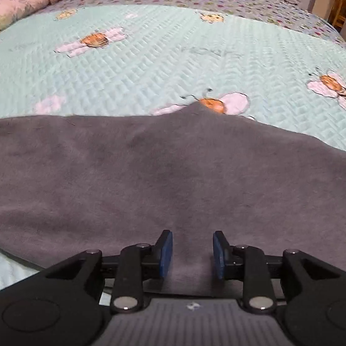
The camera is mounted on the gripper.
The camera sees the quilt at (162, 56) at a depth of 15.8 inches.
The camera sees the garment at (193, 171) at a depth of 8.0 inches.
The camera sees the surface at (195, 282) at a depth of 5.7 inches.
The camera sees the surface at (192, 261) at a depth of 6.7 inches.
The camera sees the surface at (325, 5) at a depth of 101.2 inches.
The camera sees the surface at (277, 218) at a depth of 7.5 inches.
